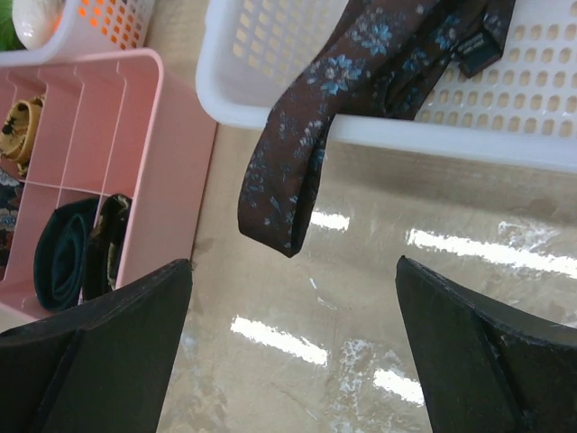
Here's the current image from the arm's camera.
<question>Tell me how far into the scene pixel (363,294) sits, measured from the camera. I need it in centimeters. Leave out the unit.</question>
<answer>26.6</answer>
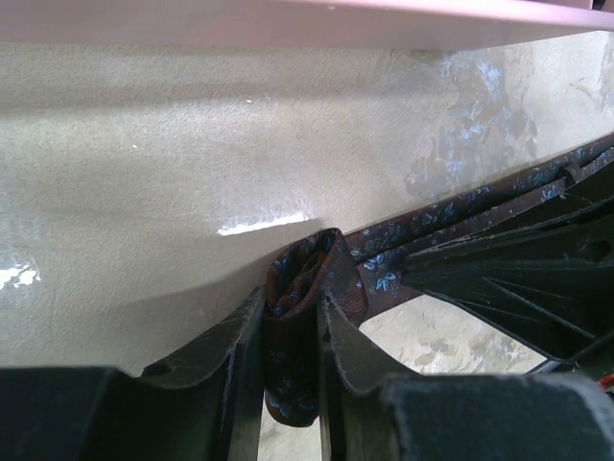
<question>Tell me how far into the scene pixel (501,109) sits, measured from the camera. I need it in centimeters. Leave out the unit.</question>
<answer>23.2</answer>
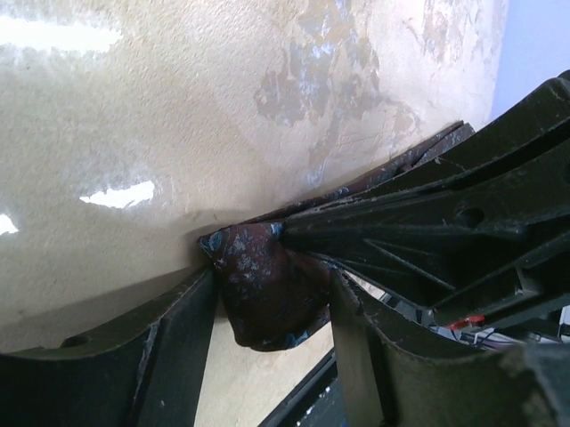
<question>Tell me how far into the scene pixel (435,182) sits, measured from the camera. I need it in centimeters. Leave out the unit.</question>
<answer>13.9</answer>
